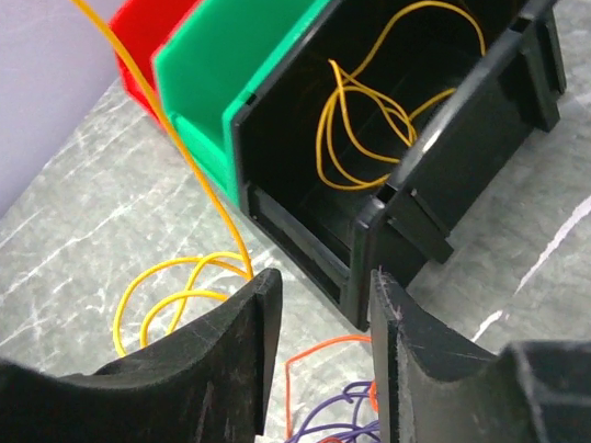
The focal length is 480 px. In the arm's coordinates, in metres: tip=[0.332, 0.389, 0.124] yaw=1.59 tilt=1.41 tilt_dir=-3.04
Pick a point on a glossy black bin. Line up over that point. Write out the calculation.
Glossy black bin: at (429, 43)
Going straight down, the gripper lands at: (439, 359)
Gap right in the image ~ 0.020 m, ignoring height (the point only appears left of the landing spot because of the viewpoint)
Gap up in the image ~ 0.196 m
Image right, in the arm's axes = (cos(yaw), sin(yaw)) = (cos(1.59), sin(1.59)) = (-0.019, 1.000)
Image up, in the arm's axes = (-sin(yaw), cos(yaw)) = (-1.000, -0.019)
Move = gap right * image right + gap up * image up = 0.020 * (-0.019, 1.000) + 0.196 * (-1.000, -0.019) = (-0.196, 0.016) m
Target = tip + move = (0.332, 0.389) + (-0.196, 0.016) = (0.136, 0.405) m
Length of the move = sqrt((-0.196)**2 + 0.016**2) = 0.197 m
Lined up before moving (within 0.02 m)? 0.197 >= 0.02, so no
